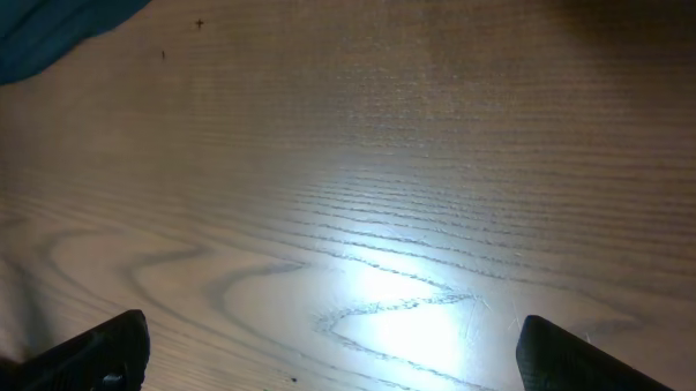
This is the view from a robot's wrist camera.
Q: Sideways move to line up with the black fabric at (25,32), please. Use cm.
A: Should be 24.9 centimetres to the left.
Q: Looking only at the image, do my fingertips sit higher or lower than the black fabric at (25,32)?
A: In the image, the fingertips appear lower than the black fabric at (25,32).
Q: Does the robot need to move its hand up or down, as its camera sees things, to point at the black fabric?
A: Shift up.
